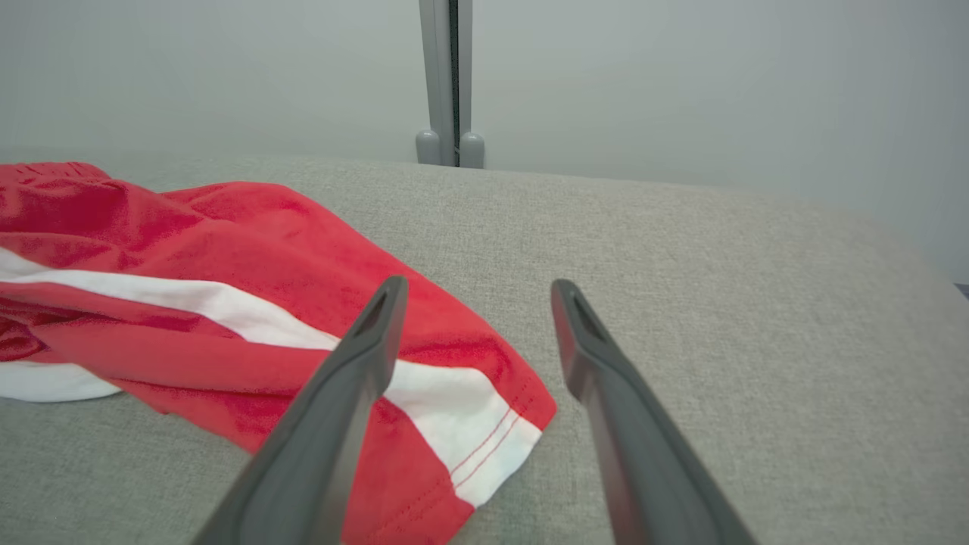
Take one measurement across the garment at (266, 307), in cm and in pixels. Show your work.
True size ~ 12.4 cm
Opposite edges: (203, 428), (320, 206)
Size in pixels = sqrt((320 - 203)**2 + (428 - 206)**2) = 251 px
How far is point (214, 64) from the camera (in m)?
0.523
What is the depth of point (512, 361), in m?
0.163
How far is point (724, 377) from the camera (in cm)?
18.2
